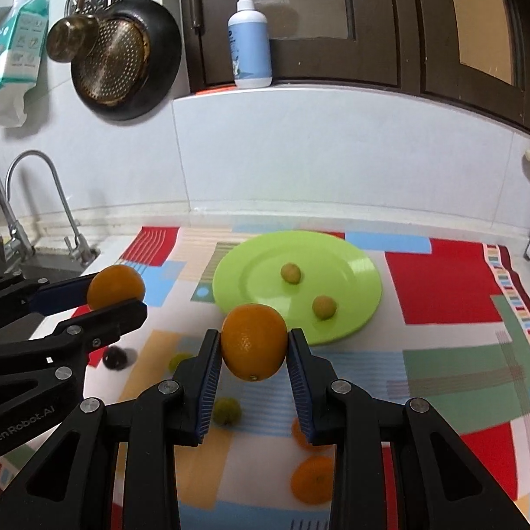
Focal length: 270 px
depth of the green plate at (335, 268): 36.3 centimetres
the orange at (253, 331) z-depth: 10.8 centimetres
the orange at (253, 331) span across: 2.9 centimetres
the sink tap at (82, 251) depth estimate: 45.0 centimetres
